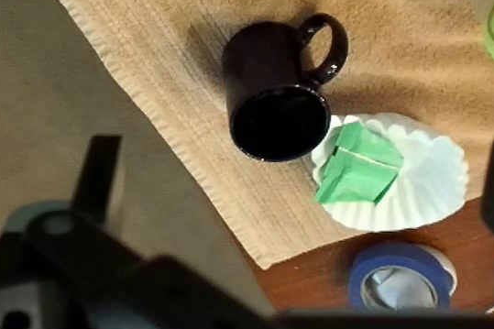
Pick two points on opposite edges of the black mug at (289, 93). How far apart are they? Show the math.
Real size ~ 11.6 cm
Endpoints: (281, 23), (297, 156)
Apparent size = sqrt((297 - 281)**2 + (156 - 23)**2) = 134 px
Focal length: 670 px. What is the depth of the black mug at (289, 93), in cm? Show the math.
Distance from the camera = focal length * real size / apparent size = 670 * 11.6 / 134 = 58.0 cm
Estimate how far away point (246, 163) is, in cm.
69.2
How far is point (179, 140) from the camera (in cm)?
67.4
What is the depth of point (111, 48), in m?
0.609
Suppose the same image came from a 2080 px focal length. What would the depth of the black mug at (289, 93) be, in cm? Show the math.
Distance from the camera = focal length * real size / apparent size = 2080 * 11.6 / 134 = 180.1 cm
